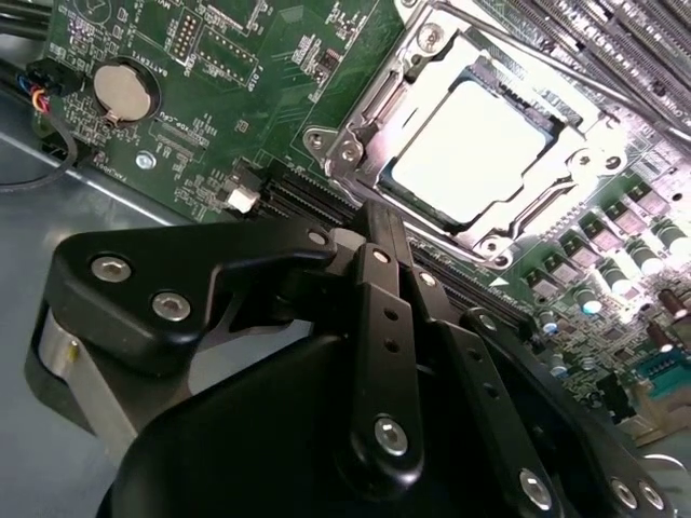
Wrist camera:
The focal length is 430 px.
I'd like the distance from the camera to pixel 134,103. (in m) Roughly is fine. The image puts pixel 134,103 at a depth of 0.15 metres.
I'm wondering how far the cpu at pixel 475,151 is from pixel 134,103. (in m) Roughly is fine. Measured point to point, pixel 134,103 and the cpu at pixel 475,151 are 0.12 metres apart.
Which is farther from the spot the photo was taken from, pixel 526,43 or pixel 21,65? Between pixel 526,43 and pixel 21,65, the object deeper in the scene is pixel 21,65.
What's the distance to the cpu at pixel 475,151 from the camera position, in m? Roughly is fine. Looking through the camera, the cpu at pixel 475,151 is about 0.15 metres away.
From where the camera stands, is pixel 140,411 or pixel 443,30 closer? When pixel 140,411 and pixel 443,30 are compared by distance to the camera, the closer is pixel 140,411.
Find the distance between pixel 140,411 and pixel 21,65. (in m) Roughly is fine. From pixel 140,411 to pixel 21,65 it is 0.17 metres.
